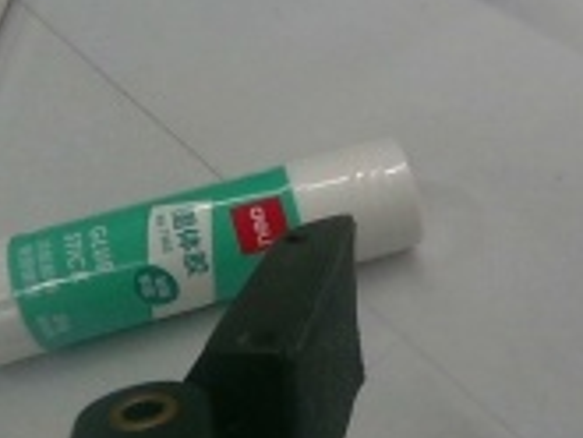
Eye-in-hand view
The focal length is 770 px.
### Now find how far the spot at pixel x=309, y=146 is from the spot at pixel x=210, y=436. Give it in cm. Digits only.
15

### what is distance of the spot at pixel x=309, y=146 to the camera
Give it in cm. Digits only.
21

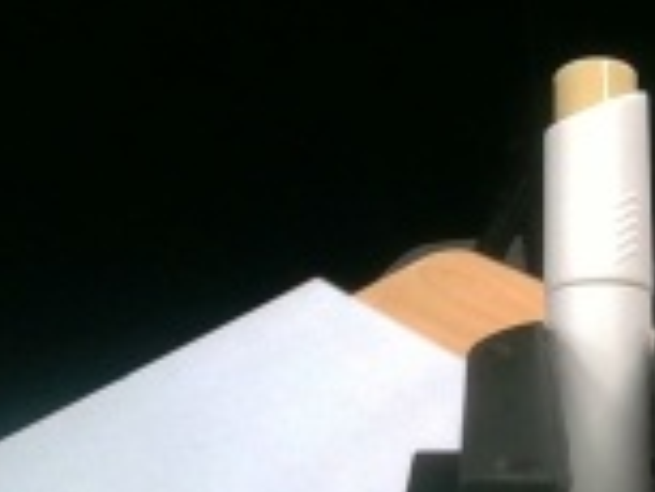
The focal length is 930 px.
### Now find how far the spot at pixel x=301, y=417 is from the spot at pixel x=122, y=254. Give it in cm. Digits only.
53

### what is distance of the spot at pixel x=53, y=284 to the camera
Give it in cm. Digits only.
90

